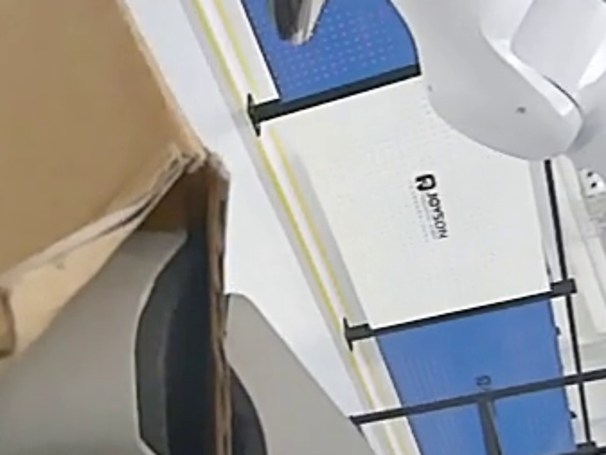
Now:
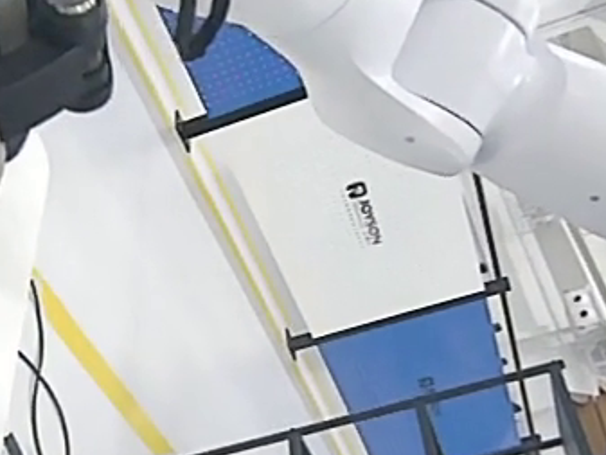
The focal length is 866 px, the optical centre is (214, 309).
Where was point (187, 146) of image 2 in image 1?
[258, 130]
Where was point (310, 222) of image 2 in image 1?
[376, 212]
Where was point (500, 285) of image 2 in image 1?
[566, 286]
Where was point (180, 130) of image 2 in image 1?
[252, 113]
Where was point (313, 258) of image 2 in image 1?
[376, 249]
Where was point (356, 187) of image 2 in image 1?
[425, 179]
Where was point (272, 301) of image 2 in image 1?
[332, 289]
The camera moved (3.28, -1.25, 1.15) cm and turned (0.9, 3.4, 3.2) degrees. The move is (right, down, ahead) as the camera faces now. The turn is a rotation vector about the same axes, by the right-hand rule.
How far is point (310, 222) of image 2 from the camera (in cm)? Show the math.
In image 1: (376, 212)
Lens distortion: small
Without the rotation = (376, 212) rotated by (-0.9, -3.4, -3.2) degrees = (318, 219)
Disparity in x = 318 - 310 = 8 px, too small to triangulate
Estimated depth ≈ 376.8 cm
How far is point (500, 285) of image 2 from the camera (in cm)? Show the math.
In image 1: (566, 286)
Lens distortion: small
Without the rotation = (566, 286) rotated by (-0.9, -3.4, -3.2) degrees = (506, 282)
Disparity in x = 506 - 500 = 6 px, too small to triangulate
Estimated depth ≈ 382.5 cm
